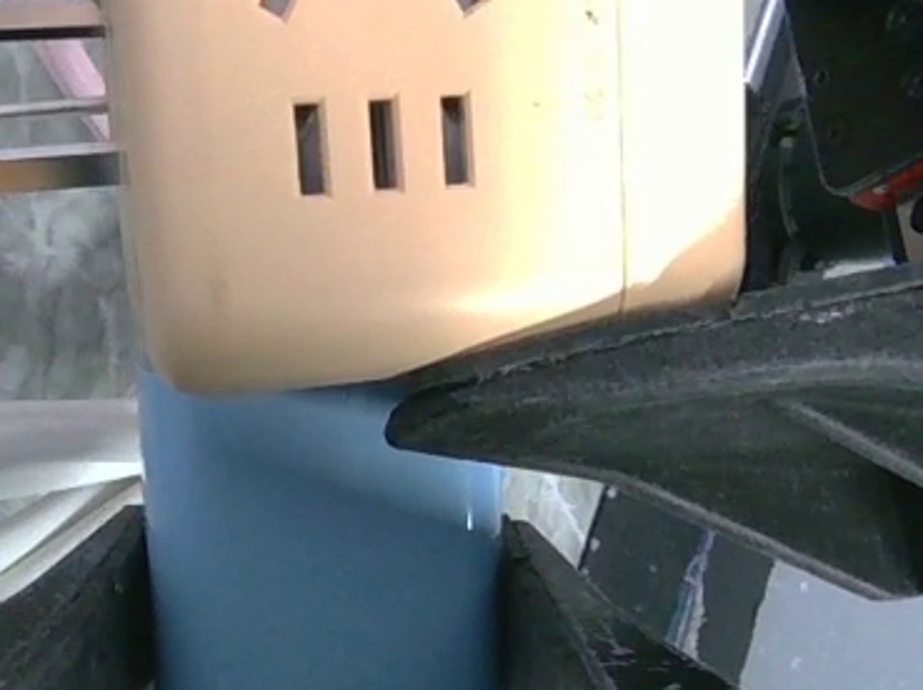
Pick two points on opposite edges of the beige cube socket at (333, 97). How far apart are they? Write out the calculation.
Actual size: about 5.7 cm
Opposite edges: (108, 97), (744, 97)
Apparent size = 744 - 108 = 636 px
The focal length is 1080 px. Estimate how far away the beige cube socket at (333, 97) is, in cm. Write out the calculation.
Depth = focal length * actual size / apparent size = 1080 * 5.7 / 636 = 9.7 cm
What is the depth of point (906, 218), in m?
0.156
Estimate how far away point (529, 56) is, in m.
0.093
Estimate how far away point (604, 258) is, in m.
0.098
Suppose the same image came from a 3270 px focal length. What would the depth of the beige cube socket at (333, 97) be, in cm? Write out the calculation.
Depth = focal length * actual size / apparent size = 3270 * 5.7 / 636 = 29.3 cm
